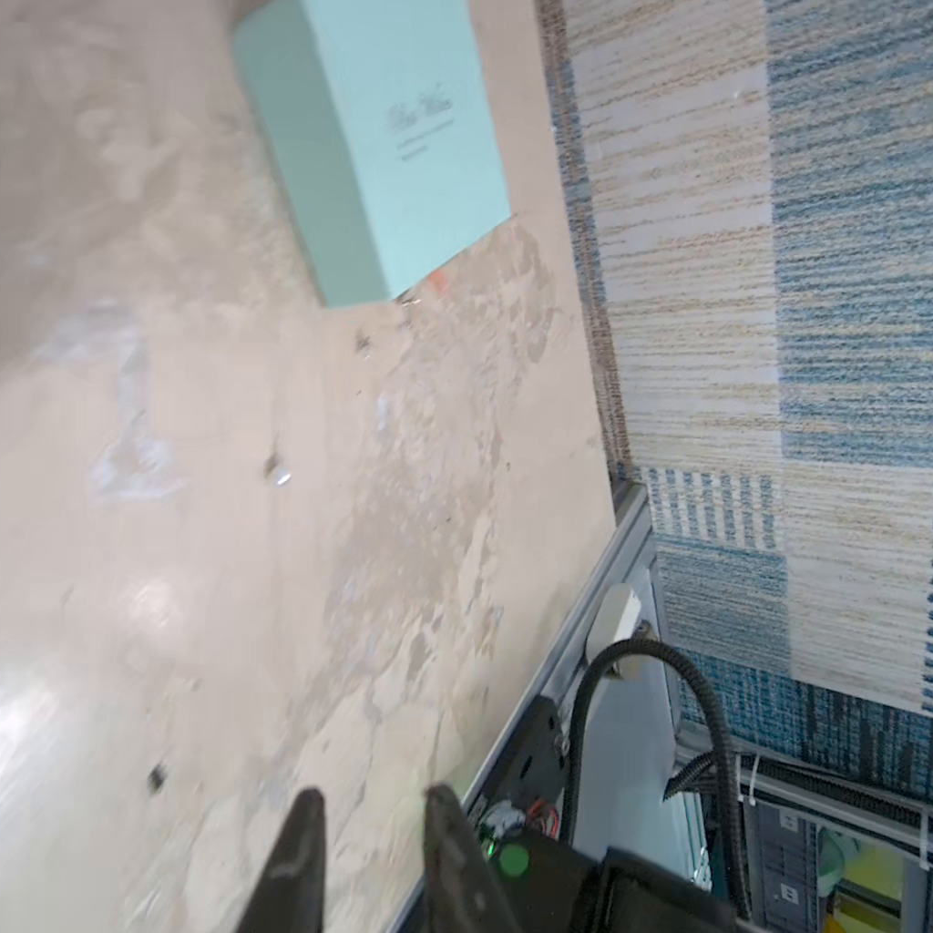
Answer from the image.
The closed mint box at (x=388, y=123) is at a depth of 8.0 inches.
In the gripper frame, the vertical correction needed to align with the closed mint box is 3.6 inches up.
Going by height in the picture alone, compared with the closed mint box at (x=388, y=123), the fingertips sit lower.
